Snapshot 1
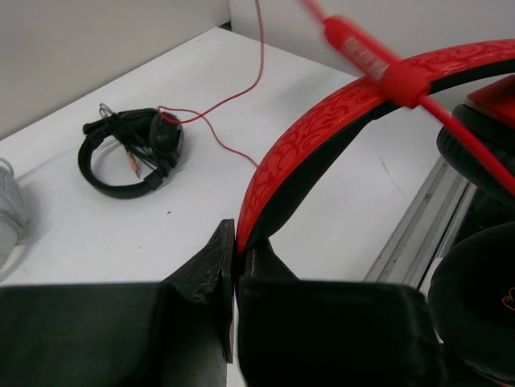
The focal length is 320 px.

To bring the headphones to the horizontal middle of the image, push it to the right.
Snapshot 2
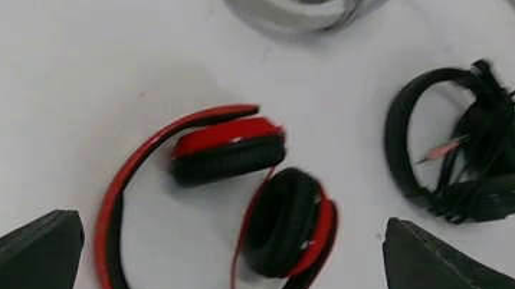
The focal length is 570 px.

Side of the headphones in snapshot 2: right.
